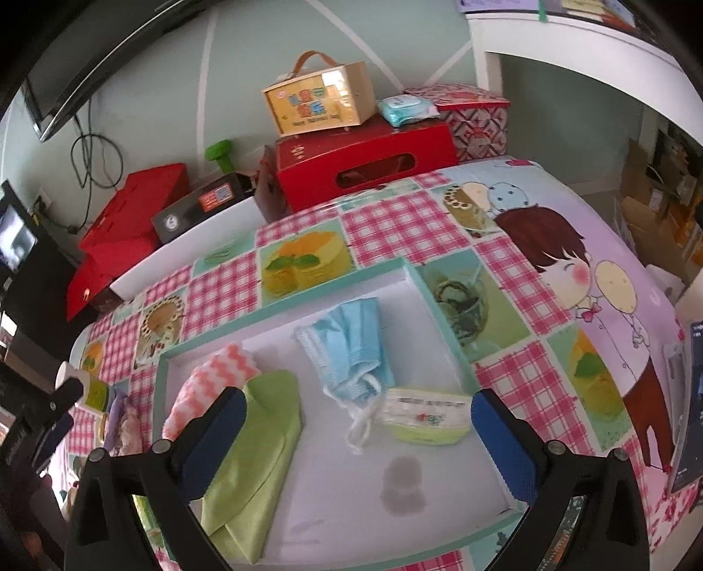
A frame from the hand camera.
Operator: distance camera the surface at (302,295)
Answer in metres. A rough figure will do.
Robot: Approx. 0.25 m
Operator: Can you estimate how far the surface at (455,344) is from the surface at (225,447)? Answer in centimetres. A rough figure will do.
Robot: Approx. 16 cm
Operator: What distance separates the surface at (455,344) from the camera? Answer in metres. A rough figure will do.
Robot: Approx. 0.18 m
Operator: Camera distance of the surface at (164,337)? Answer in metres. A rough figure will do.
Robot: Approx. 0.31 m
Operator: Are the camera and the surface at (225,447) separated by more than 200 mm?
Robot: Nope
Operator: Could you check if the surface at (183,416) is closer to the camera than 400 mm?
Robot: Yep
